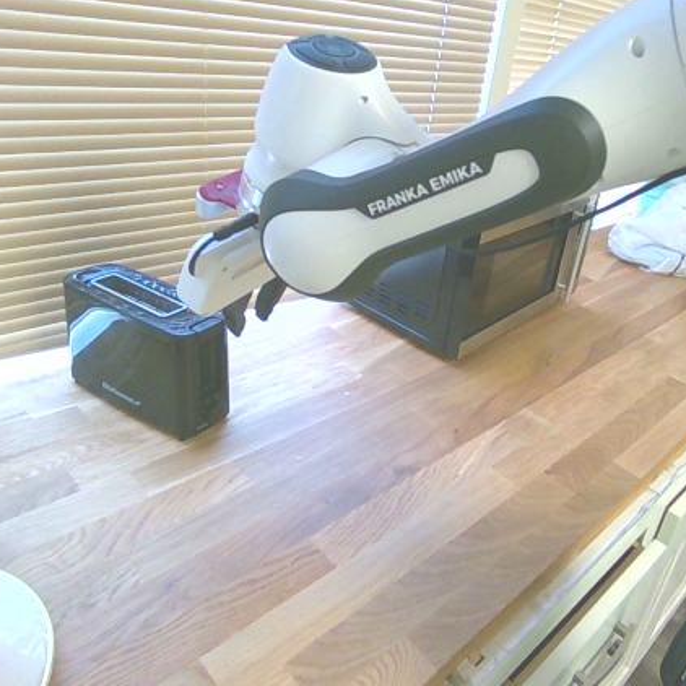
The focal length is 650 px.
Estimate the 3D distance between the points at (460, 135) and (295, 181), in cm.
12.6
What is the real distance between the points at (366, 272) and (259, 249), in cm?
18.8
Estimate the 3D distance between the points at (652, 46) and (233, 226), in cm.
36.6
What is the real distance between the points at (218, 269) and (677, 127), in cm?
38.2
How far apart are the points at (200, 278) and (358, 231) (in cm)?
20.9
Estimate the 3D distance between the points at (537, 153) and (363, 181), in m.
0.11
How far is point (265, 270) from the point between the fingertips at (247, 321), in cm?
12.3
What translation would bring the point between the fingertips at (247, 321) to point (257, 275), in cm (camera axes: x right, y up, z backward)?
4.1, 4.8, 10.8
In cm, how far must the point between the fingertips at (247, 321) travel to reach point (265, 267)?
12.9
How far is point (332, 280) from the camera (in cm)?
44.9
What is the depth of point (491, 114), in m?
0.38
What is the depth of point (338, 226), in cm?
42.7
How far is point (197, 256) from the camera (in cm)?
54.2
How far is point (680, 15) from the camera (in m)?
0.36
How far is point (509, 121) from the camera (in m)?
0.36
